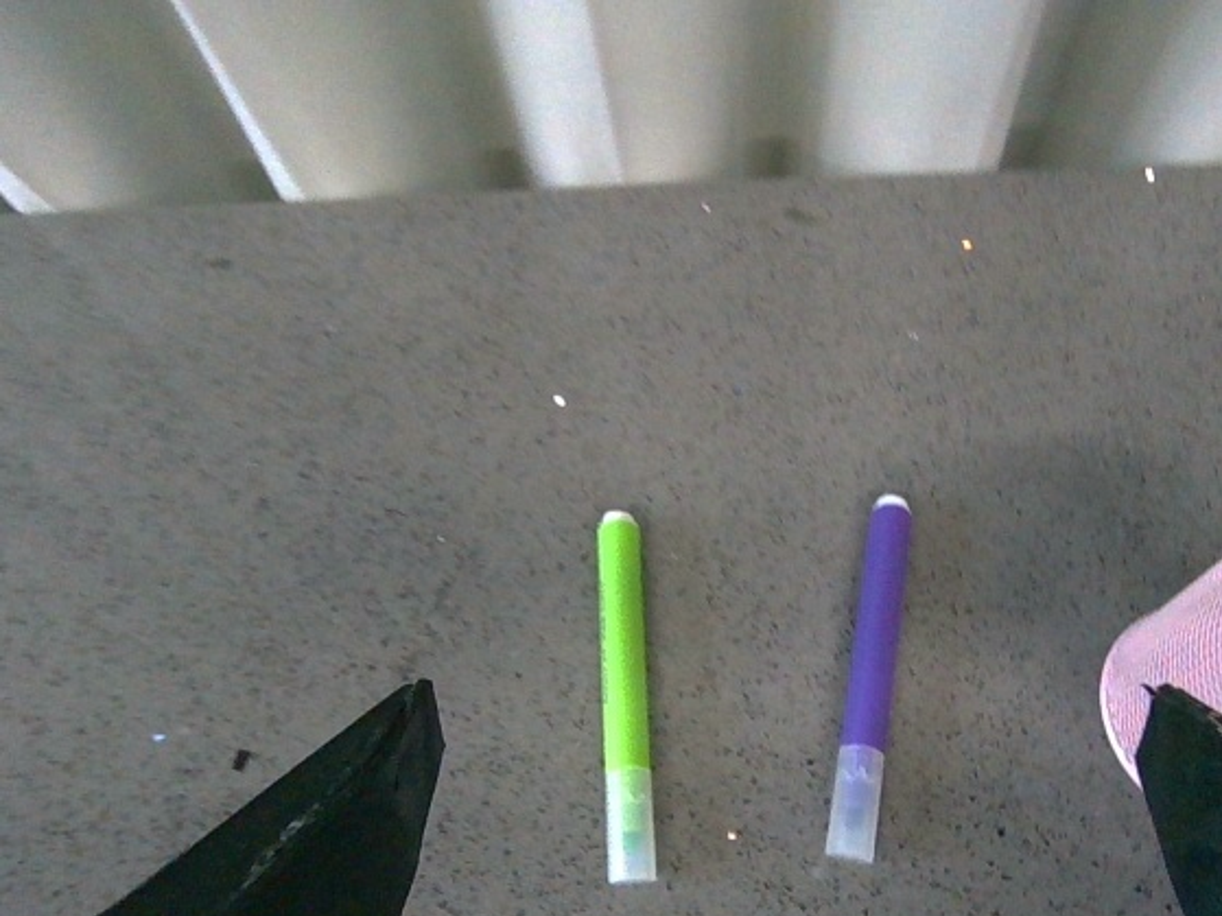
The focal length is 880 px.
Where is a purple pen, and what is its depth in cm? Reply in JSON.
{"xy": [853, 829], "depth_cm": 27.9}
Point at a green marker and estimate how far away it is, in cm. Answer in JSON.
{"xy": [619, 536], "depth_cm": 32.8}
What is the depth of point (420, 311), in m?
0.400
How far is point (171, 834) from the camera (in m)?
0.296
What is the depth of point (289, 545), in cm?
34.6
